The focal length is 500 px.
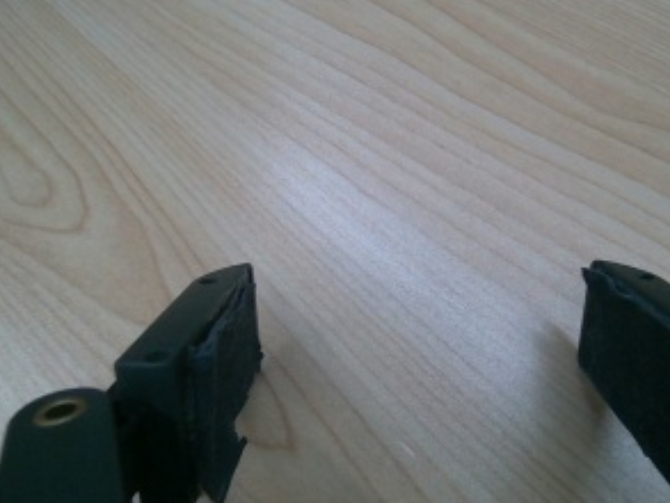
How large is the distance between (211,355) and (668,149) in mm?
133

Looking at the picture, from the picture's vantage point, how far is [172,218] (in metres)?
0.132

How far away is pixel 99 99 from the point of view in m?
0.155

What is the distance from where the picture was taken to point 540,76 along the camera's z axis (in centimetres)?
14.7

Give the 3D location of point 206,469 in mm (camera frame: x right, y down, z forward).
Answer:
(-17, 30, 69)

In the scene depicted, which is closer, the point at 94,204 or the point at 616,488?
the point at 616,488

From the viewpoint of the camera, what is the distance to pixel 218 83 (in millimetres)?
155

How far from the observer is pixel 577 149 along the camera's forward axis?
0.133 m

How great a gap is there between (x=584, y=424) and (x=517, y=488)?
0.065ft

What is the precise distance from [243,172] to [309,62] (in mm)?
45

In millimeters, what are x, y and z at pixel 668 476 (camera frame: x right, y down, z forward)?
(47, 32, 65)

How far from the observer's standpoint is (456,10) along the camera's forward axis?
16.5 cm

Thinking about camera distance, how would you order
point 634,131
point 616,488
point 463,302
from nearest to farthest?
point 616,488 → point 463,302 → point 634,131

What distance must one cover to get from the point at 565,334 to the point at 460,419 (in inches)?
1.24

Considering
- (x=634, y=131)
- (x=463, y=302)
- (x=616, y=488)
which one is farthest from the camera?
(x=634, y=131)

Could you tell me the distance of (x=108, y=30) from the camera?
6.72 inches

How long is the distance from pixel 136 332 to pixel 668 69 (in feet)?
0.551

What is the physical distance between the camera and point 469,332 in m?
0.111

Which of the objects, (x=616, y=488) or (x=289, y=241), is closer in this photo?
(x=616, y=488)

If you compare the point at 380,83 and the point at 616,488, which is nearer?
the point at 616,488

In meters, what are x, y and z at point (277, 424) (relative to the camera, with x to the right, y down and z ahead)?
(-0.012, 0.036, 0.104)

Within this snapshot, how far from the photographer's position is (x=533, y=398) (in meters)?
0.102

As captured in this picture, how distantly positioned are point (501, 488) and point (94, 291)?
0.331 ft
